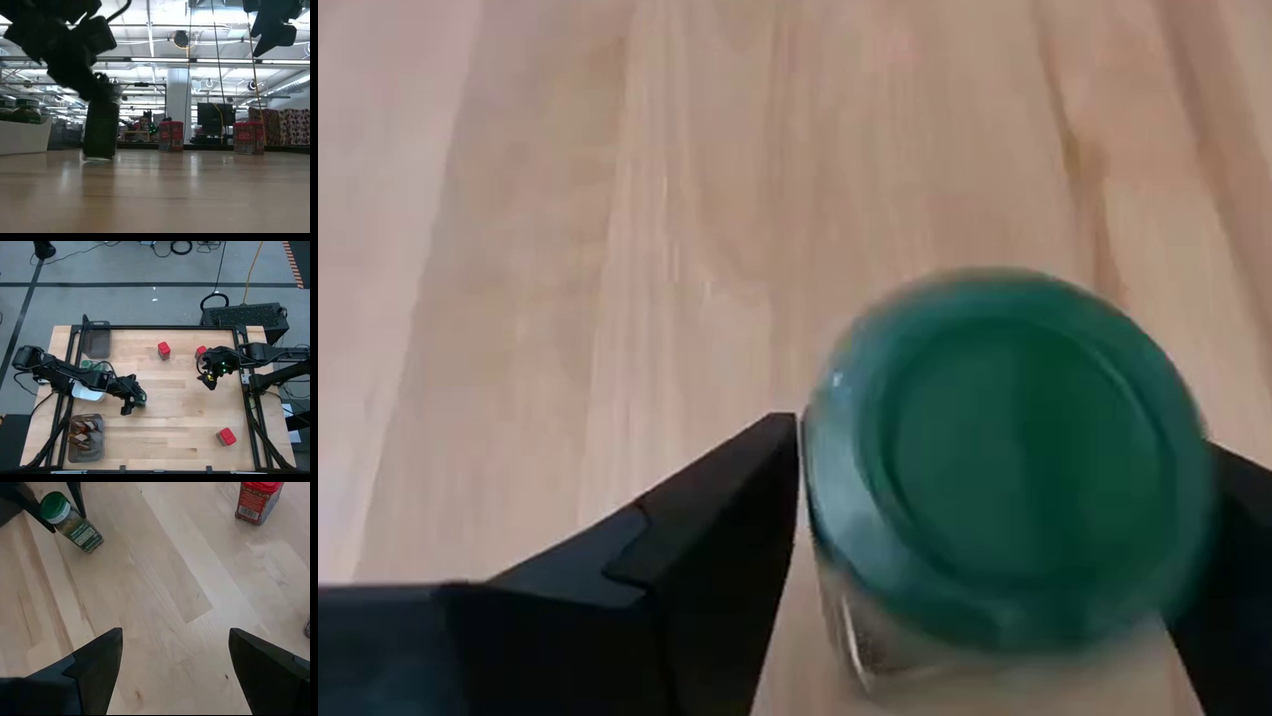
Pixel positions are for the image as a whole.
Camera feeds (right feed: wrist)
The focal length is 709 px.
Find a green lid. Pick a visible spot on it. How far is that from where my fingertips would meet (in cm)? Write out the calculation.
Where the fingertips would meet: at (957, 456), depth ≈ 11.0 cm
Green lid: at (1007, 476), depth ≈ 7.1 cm
Forward = object depth - fingertip depth = 7.1 - 11.0 = -3.9 cm
Right of the fingertips ≈ 0.1 cm
Down from the fingertips ≈ -0.5 cm
Total distance = √(forward² + right² + down²) = √((-3.9)² + 0.1² + (-0.5)²) = 3.9 cm
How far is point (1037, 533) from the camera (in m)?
0.068
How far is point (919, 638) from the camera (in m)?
0.065
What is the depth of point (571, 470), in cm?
17.1
